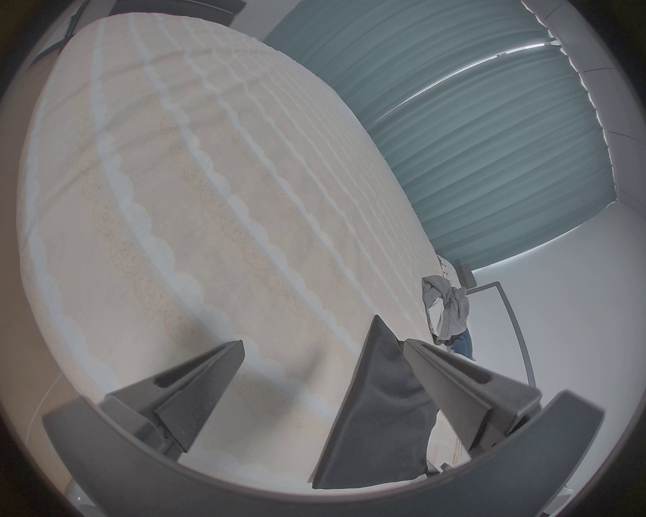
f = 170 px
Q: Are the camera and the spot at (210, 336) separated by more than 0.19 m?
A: no
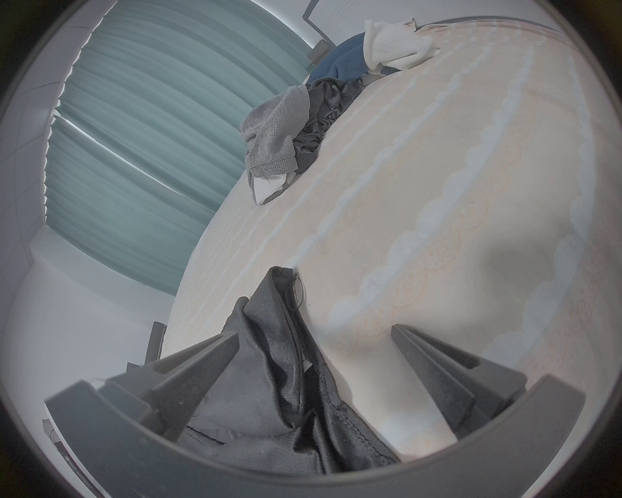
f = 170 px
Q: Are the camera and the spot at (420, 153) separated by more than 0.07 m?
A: yes
